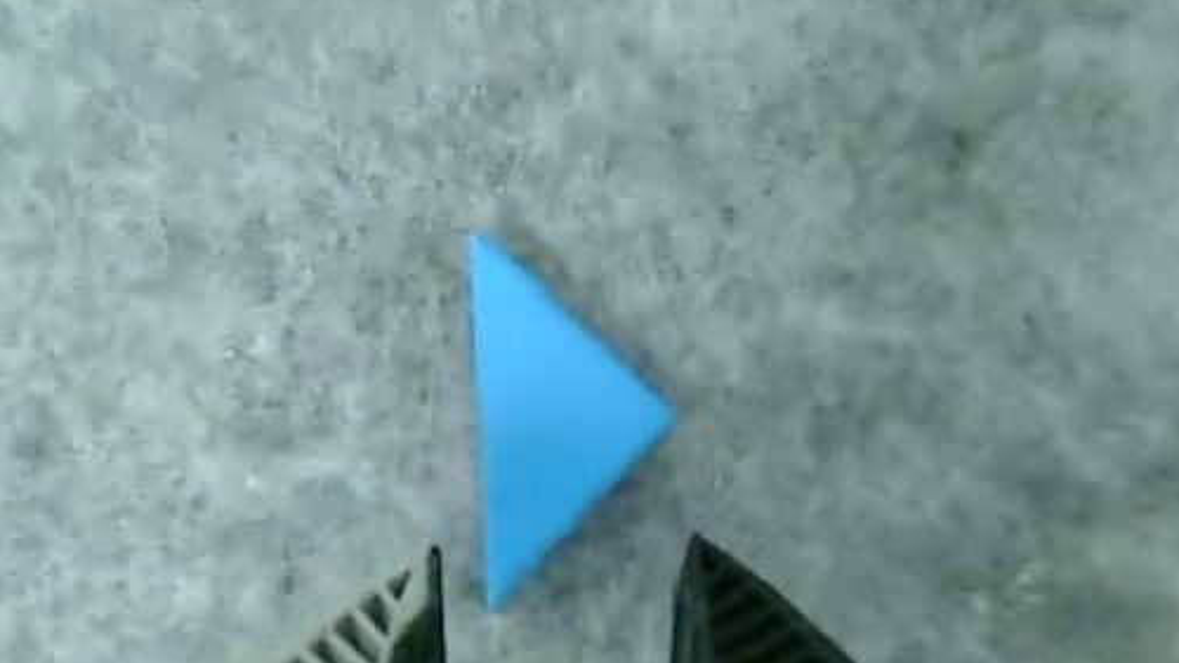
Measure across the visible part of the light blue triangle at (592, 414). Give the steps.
Physical size ≈ 2.3 cm
Endpoints: (478, 420), (671, 410)
Apparent size = sqrt((671 - 478)^2 + (420 - 410)^2) = 193 px
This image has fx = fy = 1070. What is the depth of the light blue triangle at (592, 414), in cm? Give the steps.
Distance from the camera = focal length * physical size / apparent size = 1070 * 2.3 / 193 = 12.8 cm
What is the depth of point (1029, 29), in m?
0.134
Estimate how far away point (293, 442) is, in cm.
13.5
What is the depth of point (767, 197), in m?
0.135
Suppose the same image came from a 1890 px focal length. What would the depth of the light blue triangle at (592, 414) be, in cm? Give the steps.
Distance from the camera = focal length * physical size / apparent size = 1890 * 2.3 / 193 = 22.5 cm
